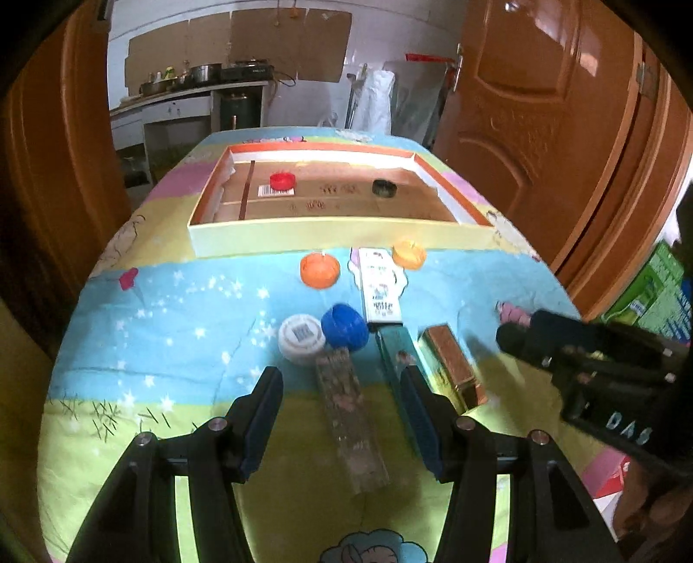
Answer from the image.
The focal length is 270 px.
<question>Keeping the copper box at [450, 368] where it is, which way must the white cap at [302, 337] be moved to reach it, right or left?</question>
<answer>right</answer>
<question>Would you say the blue cap at [345, 325] is narrower than 4.2 cm?</question>
<answer>yes</answer>
<question>The copper box at [450, 368]: which way does the blue cap at [345, 325] have to move to get there, right or left?</question>
<answer>right</answer>
